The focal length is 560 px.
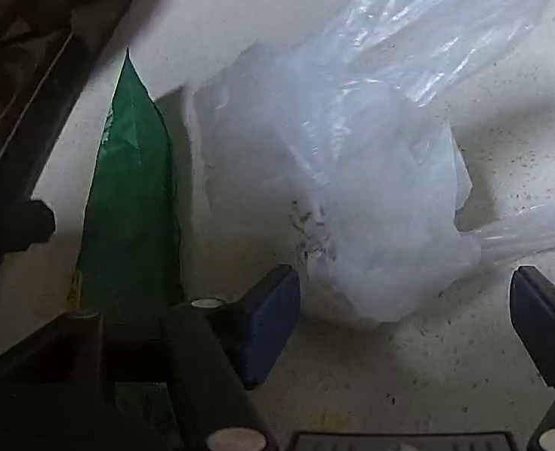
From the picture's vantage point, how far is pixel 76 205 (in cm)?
32.8

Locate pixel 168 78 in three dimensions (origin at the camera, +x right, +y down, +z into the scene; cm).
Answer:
(-8.1, -10.2, 38.9)

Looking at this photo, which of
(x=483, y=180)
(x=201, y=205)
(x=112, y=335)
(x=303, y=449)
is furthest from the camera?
(x=201, y=205)

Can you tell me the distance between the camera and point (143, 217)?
26.6 centimetres

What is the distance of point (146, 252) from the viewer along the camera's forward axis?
25.5cm

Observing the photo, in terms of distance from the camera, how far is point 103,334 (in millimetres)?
93

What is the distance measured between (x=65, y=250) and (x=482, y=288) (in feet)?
0.731

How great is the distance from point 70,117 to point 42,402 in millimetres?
362

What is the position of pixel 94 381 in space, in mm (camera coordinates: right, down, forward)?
(-26, 22, 75)

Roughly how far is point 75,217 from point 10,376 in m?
0.257

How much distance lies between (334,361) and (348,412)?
23 millimetres

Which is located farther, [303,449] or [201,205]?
[201,205]

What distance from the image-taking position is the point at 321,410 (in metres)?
0.206

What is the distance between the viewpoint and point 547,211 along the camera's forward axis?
0.227m

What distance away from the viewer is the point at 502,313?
0.675 ft

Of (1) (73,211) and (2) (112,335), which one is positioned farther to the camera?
(1) (73,211)

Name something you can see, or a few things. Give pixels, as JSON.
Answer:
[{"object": "crumpled clear plastic bag", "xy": [388, 100]}]

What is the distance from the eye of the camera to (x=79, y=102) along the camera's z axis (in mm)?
405
